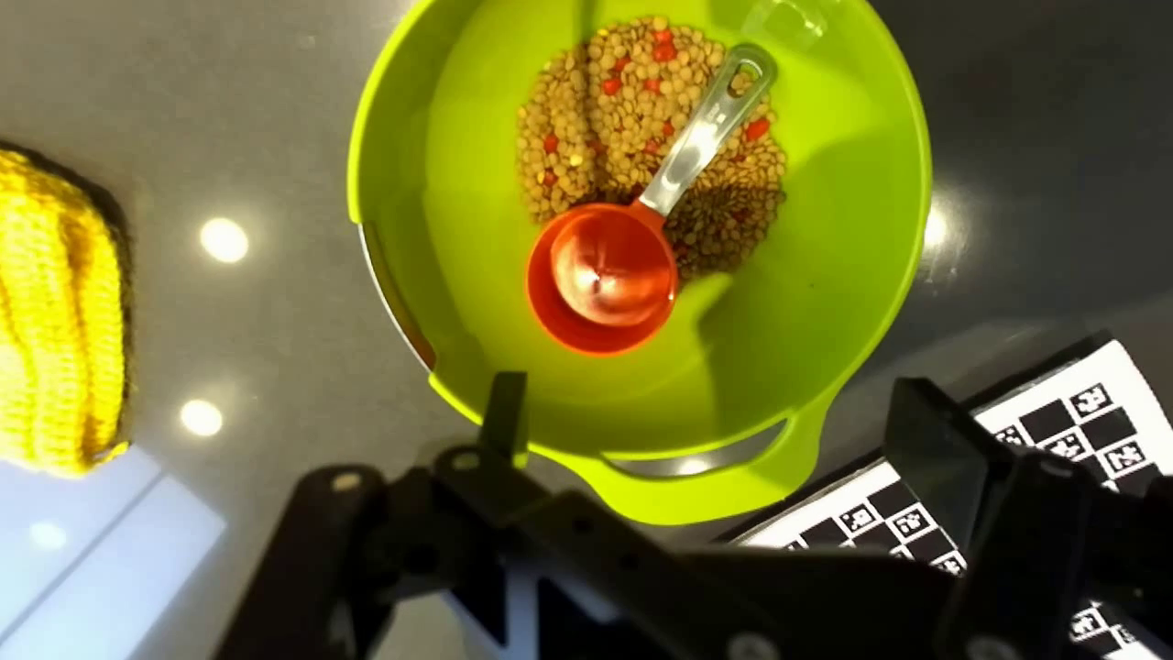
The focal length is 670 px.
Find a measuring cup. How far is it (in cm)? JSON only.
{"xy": [600, 275], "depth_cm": 27.2}
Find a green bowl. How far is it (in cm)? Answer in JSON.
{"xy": [826, 302], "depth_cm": 25.7}
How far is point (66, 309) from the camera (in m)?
0.329
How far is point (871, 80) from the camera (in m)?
0.209
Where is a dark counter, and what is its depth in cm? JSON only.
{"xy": [301, 137], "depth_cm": 30.4}
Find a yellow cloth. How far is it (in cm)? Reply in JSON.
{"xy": [60, 312], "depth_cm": 32.8}
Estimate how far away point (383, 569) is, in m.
0.104
